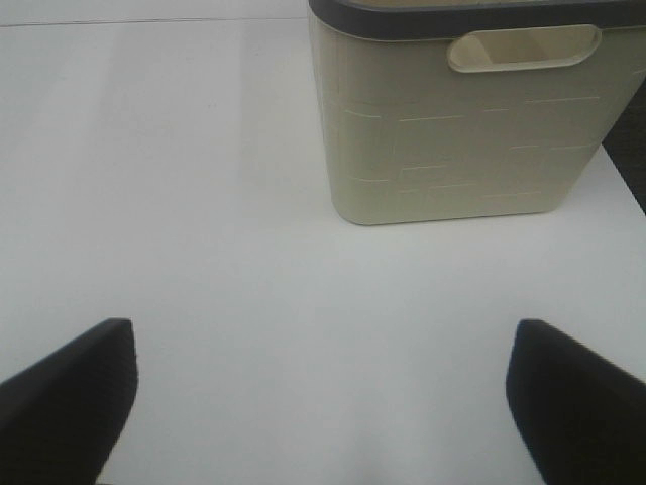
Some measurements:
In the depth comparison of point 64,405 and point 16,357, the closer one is point 64,405.
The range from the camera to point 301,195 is 477mm.
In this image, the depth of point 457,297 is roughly 409mm.
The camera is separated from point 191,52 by 621mm.
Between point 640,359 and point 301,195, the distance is 303mm.
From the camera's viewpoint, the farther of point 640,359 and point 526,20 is point 640,359.
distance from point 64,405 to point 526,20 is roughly 293mm
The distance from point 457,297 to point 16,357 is 335mm.
